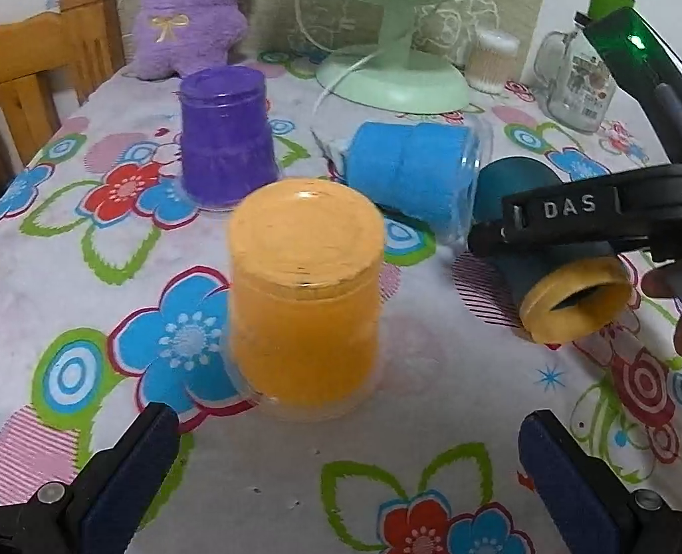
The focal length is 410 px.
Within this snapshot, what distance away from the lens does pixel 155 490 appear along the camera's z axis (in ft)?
0.296

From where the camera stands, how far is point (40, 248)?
22.5cm

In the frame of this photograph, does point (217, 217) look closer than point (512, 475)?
No

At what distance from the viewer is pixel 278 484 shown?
15.1cm

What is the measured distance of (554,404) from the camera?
0.183 m

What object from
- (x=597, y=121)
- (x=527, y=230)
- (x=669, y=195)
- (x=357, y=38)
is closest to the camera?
(x=669, y=195)

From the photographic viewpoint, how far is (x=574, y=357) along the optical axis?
202 mm

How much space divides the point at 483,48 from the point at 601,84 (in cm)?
14.9

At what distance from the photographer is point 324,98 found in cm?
37.9

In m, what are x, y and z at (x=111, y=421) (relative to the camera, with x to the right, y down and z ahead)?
(-0.107, 0.066, 0.159)

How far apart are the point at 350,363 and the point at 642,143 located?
1.835 ft

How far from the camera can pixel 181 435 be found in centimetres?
16.1

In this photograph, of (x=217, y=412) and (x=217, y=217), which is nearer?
(x=217, y=412)

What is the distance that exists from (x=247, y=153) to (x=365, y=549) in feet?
0.709

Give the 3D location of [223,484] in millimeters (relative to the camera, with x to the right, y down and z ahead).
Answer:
(-49, 85, 149)

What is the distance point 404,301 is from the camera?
22.0 cm

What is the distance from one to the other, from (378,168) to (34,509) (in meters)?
0.224

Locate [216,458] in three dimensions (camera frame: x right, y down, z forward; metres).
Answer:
(-0.053, 0.077, 0.156)

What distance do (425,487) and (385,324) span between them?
8.6 cm

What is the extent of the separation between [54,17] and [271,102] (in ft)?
1.166

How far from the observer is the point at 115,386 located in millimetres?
171

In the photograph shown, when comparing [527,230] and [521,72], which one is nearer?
[527,230]

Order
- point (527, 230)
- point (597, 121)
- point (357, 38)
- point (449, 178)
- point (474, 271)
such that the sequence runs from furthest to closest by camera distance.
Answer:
point (357, 38) > point (597, 121) > point (474, 271) > point (449, 178) > point (527, 230)
